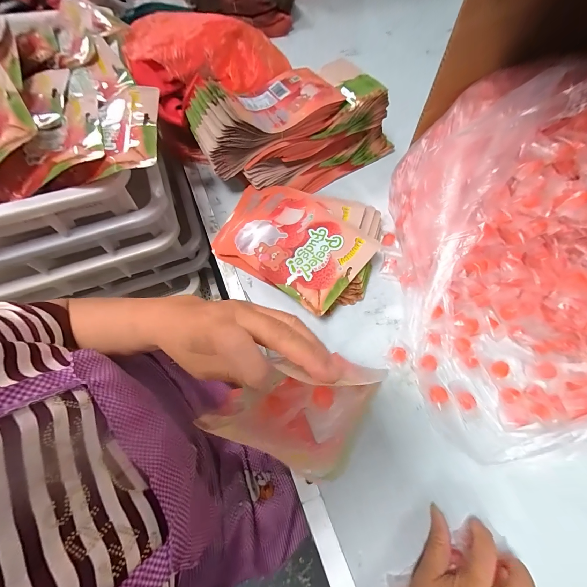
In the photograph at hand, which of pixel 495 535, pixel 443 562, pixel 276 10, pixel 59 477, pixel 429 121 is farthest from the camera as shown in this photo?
pixel 276 10

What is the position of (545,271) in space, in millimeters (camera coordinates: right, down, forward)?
(368, -32, 385)

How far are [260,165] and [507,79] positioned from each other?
0.381 metres

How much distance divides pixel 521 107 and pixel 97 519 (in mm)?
574

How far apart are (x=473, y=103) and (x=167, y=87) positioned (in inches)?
20.72

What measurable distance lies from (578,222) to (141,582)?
593 millimetres

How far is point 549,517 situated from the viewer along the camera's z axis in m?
0.345

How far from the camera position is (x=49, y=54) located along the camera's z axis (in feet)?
1.407

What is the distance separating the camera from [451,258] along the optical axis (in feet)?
1.179

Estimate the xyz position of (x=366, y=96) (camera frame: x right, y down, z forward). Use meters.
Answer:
(0.129, -0.347, 0.464)

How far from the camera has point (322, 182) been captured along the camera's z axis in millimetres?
530

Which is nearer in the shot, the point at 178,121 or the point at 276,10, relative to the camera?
the point at 178,121

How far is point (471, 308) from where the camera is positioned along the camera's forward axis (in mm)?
384

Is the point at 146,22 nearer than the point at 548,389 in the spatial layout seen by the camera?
No

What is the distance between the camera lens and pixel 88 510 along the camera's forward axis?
183 mm

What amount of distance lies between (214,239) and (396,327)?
341mm

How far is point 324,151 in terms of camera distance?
50.8 centimetres

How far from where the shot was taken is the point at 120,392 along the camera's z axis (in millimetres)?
235

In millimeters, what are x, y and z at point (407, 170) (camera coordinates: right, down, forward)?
(192, -206, 444)

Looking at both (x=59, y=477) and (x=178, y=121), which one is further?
(x=178, y=121)

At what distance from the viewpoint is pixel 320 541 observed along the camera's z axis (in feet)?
0.987

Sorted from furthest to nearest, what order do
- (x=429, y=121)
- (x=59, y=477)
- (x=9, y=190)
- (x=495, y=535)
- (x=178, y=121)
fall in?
1. (x=178, y=121)
2. (x=429, y=121)
3. (x=9, y=190)
4. (x=495, y=535)
5. (x=59, y=477)

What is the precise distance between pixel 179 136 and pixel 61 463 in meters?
0.546
